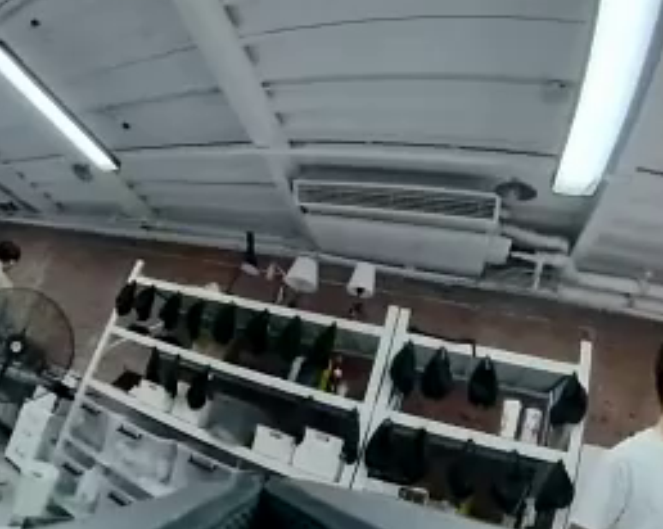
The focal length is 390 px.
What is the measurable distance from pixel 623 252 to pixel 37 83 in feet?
13.587

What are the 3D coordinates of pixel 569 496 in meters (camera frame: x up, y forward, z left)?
(-1.023, 1.505, -1.123)

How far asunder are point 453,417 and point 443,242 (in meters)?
1.115

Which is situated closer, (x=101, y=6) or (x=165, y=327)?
(x=101, y=6)

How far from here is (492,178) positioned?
7.779ft

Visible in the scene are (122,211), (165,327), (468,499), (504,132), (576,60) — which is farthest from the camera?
(122,211)

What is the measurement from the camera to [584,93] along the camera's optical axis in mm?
1292

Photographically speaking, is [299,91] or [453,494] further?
[299,91]

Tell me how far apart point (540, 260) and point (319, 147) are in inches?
62.21

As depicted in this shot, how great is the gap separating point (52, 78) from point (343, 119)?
2.377 m

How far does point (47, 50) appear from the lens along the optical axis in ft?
7.308

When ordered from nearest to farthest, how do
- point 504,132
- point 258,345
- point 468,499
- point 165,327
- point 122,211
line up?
point 468,499, point 504,132, point 258,345, point 165,327, point 122,211

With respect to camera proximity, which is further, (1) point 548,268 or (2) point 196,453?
(1) point 548,268

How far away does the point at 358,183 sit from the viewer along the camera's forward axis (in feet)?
8.170

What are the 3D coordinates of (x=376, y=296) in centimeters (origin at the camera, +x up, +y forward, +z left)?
(-24.9, 306.3, -35.6)

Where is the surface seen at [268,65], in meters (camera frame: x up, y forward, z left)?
(1.141, 2.087, 0.330)

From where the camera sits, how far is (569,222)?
2468mm

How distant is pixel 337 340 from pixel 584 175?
1.669 meters

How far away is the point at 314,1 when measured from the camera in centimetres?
167.1

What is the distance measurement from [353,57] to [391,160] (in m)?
0.761

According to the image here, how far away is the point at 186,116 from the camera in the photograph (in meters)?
2.652

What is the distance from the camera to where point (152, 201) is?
13.185ft

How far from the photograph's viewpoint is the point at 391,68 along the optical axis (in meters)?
1.914
